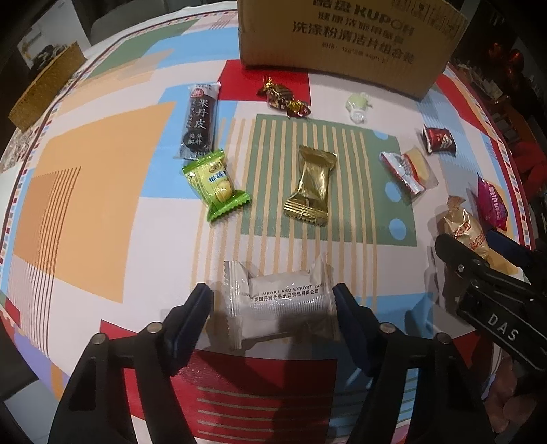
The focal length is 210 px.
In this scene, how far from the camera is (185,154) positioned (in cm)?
13.4

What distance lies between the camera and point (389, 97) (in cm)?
18.1

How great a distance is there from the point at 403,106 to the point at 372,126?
8.0cm

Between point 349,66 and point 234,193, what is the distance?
193 mm

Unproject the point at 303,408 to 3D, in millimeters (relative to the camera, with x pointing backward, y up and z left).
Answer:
(-99, -113, -21)

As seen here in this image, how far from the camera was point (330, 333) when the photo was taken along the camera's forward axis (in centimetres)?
10.2

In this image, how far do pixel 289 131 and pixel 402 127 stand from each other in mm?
125

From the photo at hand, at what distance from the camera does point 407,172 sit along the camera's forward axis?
14.0cm

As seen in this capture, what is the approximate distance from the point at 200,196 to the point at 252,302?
0.083m

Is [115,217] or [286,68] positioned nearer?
[115,217]

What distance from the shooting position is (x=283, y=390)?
0.341 feet

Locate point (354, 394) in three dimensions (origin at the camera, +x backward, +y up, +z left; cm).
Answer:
(-10.2, -11.0, -5.6)

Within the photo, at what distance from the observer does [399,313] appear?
12.2cm

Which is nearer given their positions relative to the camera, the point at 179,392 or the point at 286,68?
the point at 179,392

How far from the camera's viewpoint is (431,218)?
0.467ft

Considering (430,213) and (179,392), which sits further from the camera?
(430,213)

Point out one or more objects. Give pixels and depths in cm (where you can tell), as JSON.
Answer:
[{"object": "cork-like block", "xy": [44, 89]}, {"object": "cardboard box", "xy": [348, 44]}, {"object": "white-wrapped snack", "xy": [280, 302], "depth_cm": 9.8}]

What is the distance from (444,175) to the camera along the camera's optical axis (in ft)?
0.510
